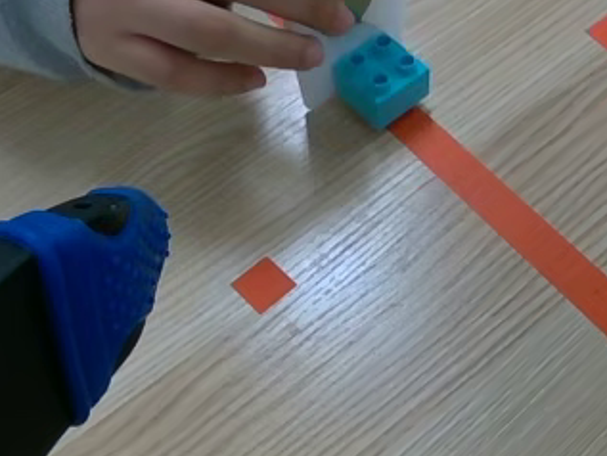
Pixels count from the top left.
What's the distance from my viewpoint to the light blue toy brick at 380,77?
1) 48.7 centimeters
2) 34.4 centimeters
2
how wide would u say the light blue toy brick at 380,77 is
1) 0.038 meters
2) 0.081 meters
1
